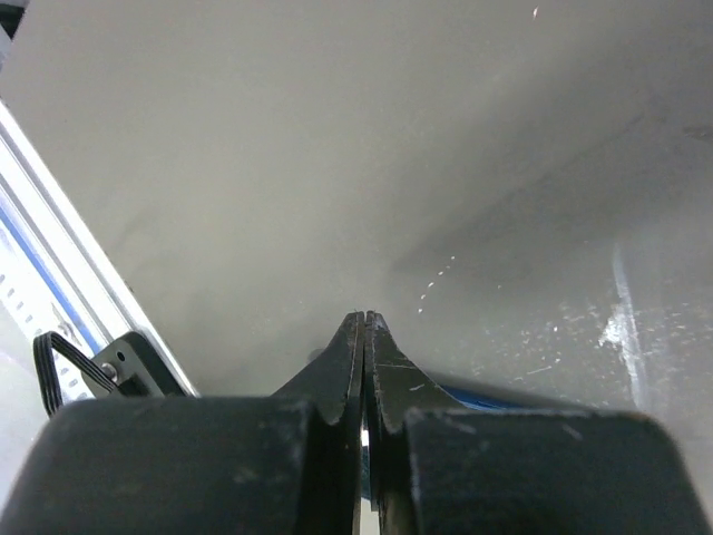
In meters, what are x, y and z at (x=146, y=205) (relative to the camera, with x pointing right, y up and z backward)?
(-0.109, 0.032, -0.219)

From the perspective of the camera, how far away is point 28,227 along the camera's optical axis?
269mm

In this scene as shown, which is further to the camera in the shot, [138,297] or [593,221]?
[138,297]

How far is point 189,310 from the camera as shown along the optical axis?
231 mm

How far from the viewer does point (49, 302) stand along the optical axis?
0.934ft

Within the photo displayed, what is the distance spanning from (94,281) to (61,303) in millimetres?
44

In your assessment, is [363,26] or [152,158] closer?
[363,26]

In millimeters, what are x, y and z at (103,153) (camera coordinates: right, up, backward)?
(-132, 59, -220)

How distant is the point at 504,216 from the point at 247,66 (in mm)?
112

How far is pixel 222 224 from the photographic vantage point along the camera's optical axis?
0.658ft

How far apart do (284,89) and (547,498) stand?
0.537ft

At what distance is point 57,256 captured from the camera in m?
0.266

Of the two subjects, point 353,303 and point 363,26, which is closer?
point 363,26

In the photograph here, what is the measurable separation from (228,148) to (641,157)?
15.1 cm

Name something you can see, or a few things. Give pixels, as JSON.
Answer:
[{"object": "blue phone", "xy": [490, 401]}]

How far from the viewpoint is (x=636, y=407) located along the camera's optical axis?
5.79 inches

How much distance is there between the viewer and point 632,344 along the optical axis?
14.1cm

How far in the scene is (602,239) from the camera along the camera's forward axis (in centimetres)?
13.5
